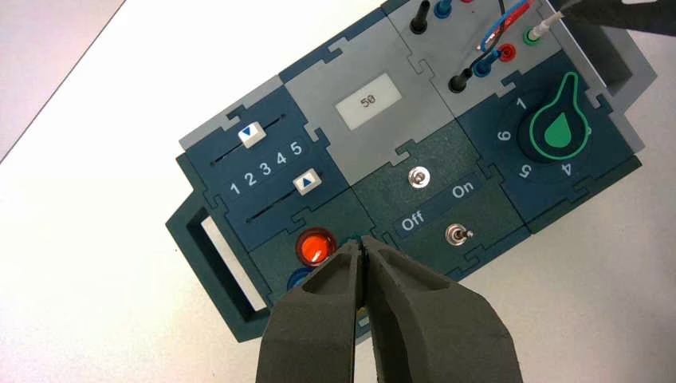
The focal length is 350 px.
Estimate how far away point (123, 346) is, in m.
0.380
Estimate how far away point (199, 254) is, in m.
0.294
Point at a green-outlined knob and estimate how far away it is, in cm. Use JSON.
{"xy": [555, 131], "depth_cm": 25.7}
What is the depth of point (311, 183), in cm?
27.4
